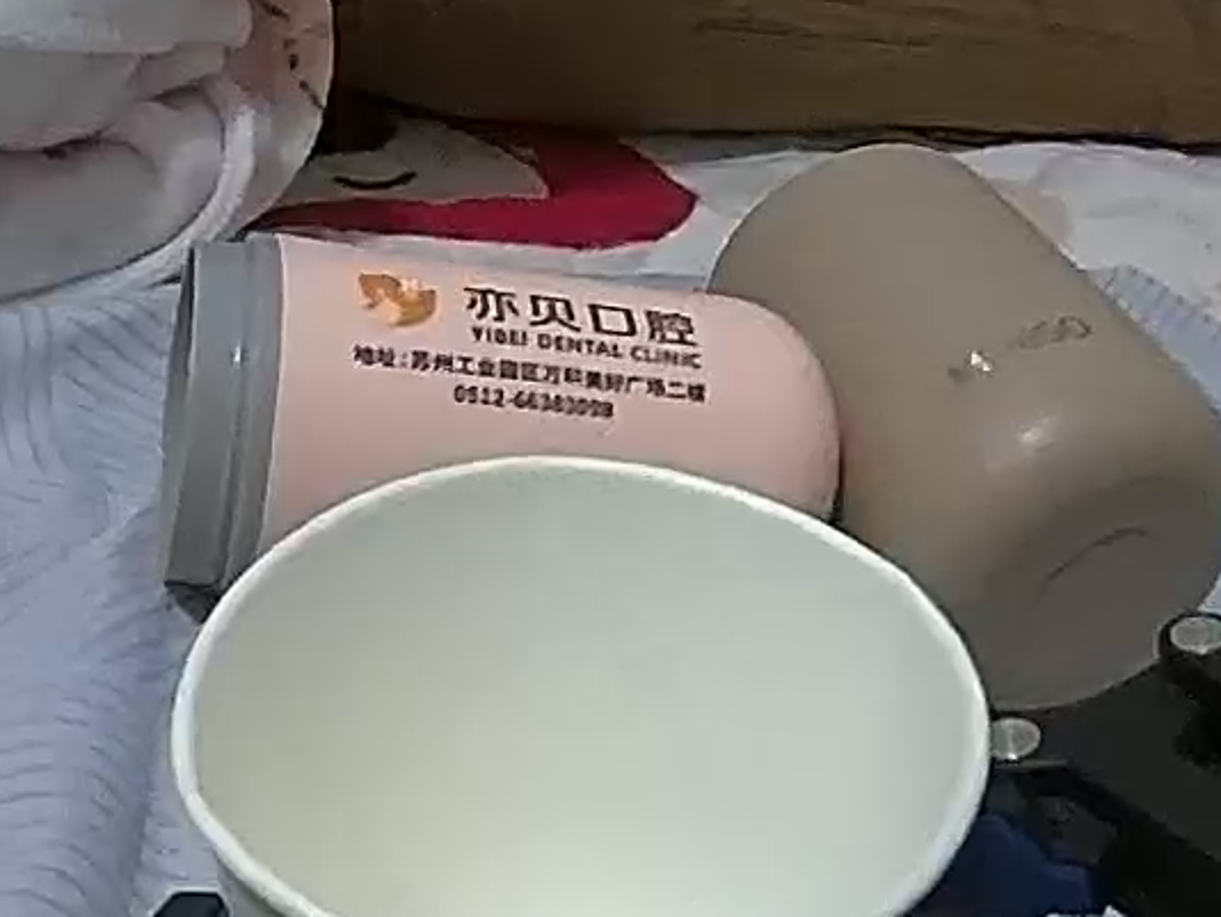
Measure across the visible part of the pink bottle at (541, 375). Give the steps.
True size ≈ 11.0 cm
Edge pixels: (164, 425), (804, 342)
Apparent size = √((804 − 164)² + (425 − 342)²) = 645 px
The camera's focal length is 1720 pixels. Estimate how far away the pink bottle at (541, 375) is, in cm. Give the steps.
Depth = focal length × true size ÷ apparent size = 1720 × 11.0 ÷ 645 = 29.3 cm
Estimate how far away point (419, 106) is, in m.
0.520
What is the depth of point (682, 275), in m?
0.456
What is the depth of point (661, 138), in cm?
56.6
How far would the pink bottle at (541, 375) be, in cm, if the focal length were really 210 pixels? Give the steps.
Depth = focal length × true size ÷ apparent size = 210 × 11.0 ÷ 645 = 3.6 cm
